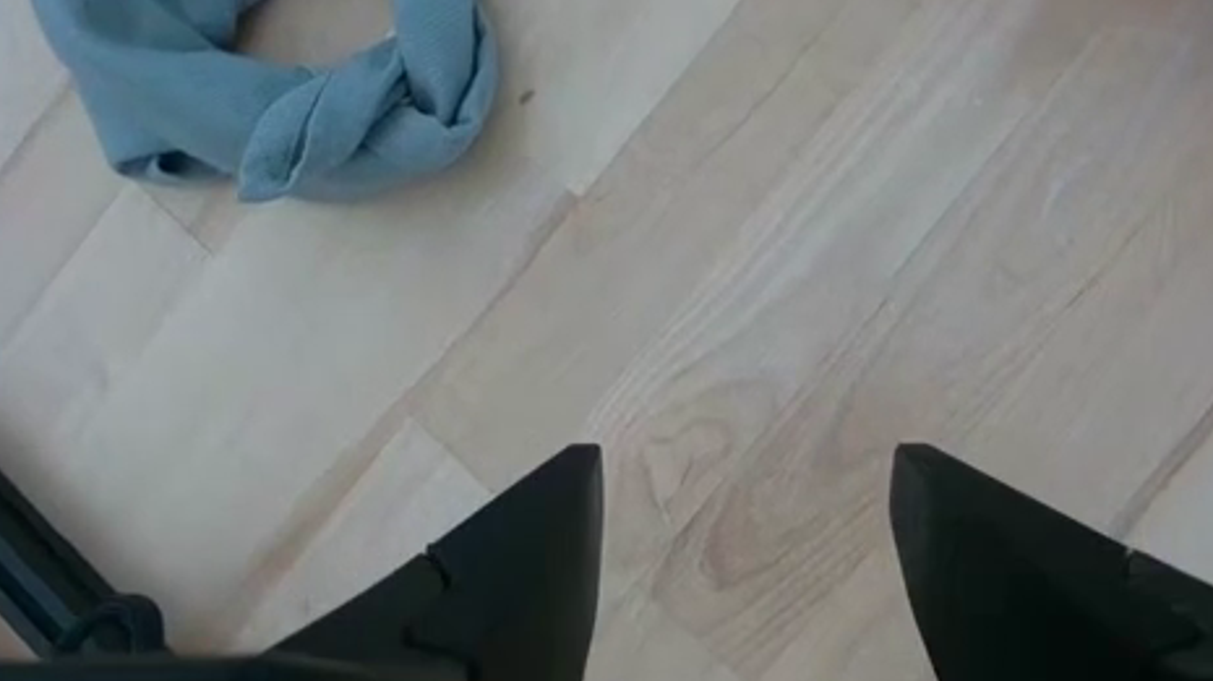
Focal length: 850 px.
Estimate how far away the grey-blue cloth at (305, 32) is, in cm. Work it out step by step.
Physical size ≈ 13.1 cm
Edge pixels: (45, 32), (489, 32)
Size in the image = 489 - 45 = 444 px
Distance from the camera = focal length · physical size / size in the image = 850 · 13.1 / 444 = 25.1 cm
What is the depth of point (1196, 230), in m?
0.24
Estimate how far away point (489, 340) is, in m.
0.28
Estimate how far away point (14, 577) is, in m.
0.28
